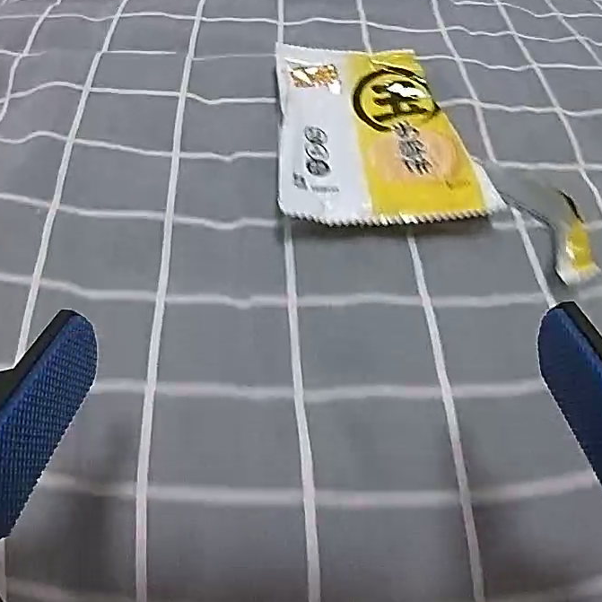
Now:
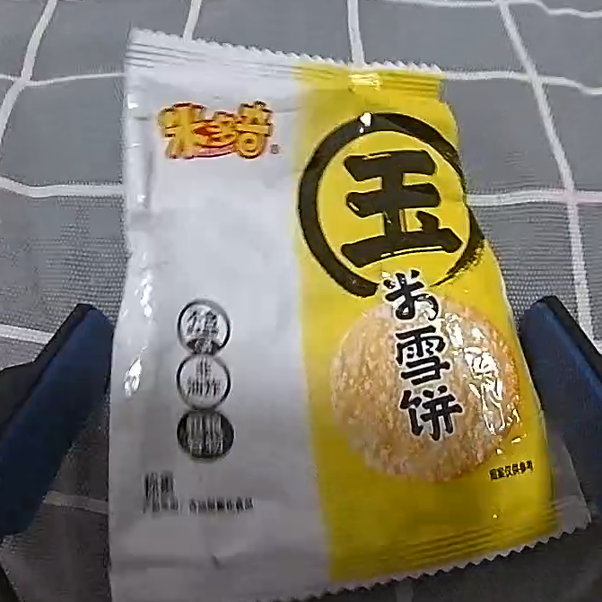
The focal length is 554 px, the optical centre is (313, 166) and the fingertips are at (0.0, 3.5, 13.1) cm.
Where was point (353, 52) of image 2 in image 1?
[366, 49]
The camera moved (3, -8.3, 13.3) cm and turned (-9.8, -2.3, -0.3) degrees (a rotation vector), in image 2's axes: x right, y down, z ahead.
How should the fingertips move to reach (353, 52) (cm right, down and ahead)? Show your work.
In image 1: (366, 49)
Lens distortion: small
With the camera's turn undone = (366, 49) rotated by (9.8, 2.3, 0.3) degrees = (393, -55)
Disparity in y = -55 - 52 = -107 px
Pixels from centre = -55 - 166 = -221 px
Depth = (focal length * move down - pixels from centre * move ahead) / disparity = (554 * (-8.3) - (-221) * 13.3) / (-107) = (-4598.2 - (-2939.3)) / (-107) = -1658.9 / (-107) = 15.5 cm
Right of the camera = (x - centre x) * depth / focal length = (353 - 313) * 15.5 / 554 = 1.1 cm
Down from the camera = (y - centre y) * depth / focal length = (52 - 166) * 15.5 / 554 = -3.2 cm
From the fingertips = (right, down, depth) - fingertips = (1.1, -3.2, 15.5) - (0.0, 3.5, 13.1) = (1.1, -6.7, 2.4) cm
If I closed now, would that point be between the fingertips? no
